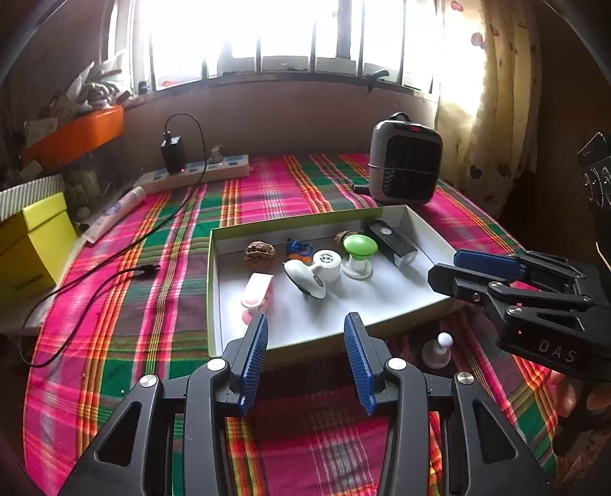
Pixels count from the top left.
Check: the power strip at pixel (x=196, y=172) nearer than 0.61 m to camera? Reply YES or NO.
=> YES
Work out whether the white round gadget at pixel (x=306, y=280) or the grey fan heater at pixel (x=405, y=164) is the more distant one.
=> The grey fan heater.
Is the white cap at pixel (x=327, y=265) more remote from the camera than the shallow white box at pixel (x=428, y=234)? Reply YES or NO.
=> NO
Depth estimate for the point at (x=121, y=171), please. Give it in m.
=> The depth is 0.439 m.
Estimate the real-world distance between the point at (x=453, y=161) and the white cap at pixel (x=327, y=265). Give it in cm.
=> 73.8 cm
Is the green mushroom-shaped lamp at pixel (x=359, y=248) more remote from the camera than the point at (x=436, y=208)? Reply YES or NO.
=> NO
